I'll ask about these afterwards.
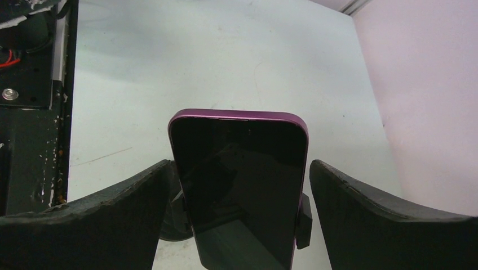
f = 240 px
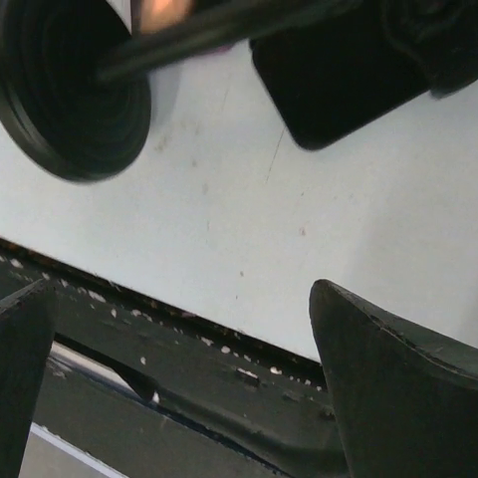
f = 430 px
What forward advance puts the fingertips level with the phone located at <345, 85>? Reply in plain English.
About 127 mm along the axis.
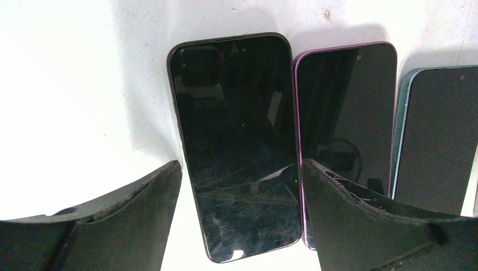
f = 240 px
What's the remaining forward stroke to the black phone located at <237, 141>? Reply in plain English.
About 12 mm.
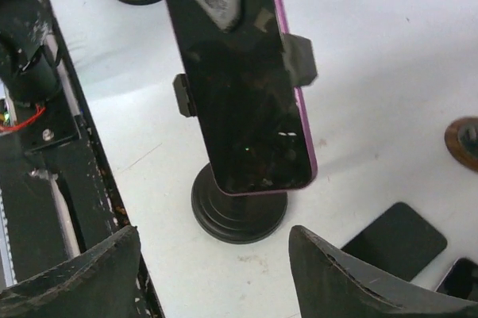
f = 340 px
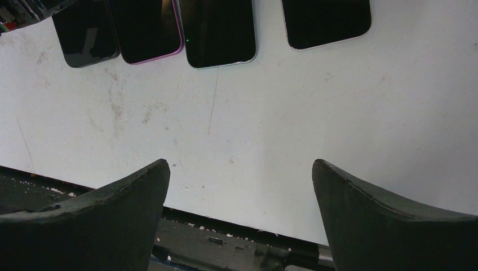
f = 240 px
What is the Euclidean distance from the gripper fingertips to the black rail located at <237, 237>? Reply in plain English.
About 154 mm from the black rail located at <237, 237>.
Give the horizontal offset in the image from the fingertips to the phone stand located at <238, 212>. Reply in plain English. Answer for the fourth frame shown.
For the phone stand located at <238, 212>: 28 mm to the right.
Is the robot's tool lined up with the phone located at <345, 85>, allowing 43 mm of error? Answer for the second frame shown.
No
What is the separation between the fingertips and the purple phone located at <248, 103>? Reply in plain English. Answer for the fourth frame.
85 mm in a straight line.
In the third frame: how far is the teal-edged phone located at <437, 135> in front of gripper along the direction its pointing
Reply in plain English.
32 mm or so.
